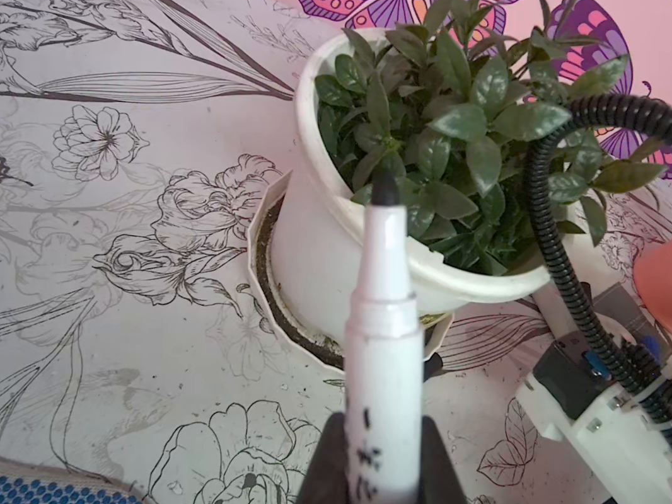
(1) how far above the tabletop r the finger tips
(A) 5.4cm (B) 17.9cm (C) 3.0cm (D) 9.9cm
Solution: (B) 17.9cm
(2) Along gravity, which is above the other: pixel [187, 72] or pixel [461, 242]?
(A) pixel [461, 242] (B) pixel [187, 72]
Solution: (A) pixel [461, 242]
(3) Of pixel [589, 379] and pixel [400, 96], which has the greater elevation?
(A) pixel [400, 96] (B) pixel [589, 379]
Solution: (A) pixel [400, 96]
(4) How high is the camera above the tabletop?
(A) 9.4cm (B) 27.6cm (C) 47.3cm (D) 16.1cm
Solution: (B) 27.6cm
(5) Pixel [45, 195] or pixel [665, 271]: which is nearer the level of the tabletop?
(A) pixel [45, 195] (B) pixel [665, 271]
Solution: (A) pixel [45, 195]
